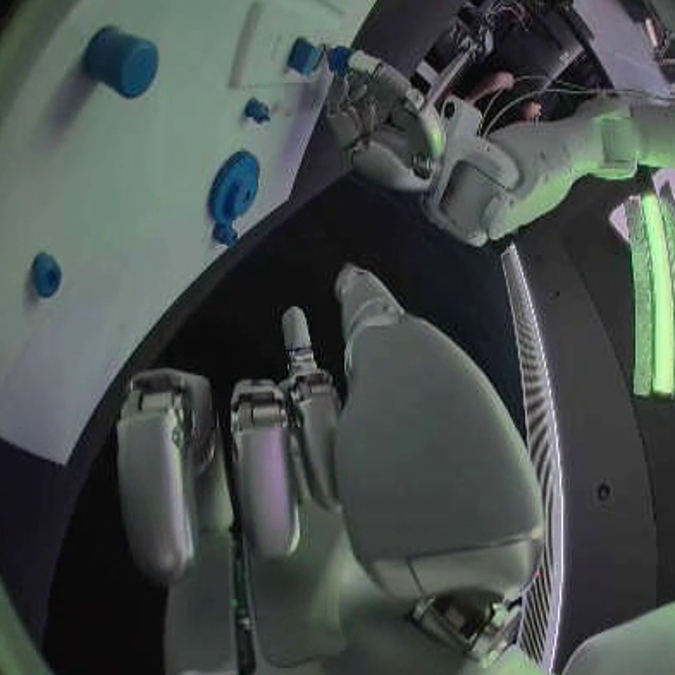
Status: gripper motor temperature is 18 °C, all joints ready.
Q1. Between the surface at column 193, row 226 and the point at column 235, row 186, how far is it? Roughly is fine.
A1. 5 centimetres

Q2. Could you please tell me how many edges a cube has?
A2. Twelve edges

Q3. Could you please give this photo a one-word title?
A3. Robotics

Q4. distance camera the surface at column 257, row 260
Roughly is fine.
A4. 38 centimetres

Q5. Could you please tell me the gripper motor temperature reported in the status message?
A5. 18 °C

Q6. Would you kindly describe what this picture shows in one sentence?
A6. A grey robotic hand fills the foreground while another robotic hand reaches toward a blue part on a white panel with several blue pieces attached.

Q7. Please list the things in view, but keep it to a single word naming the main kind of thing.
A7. Hands

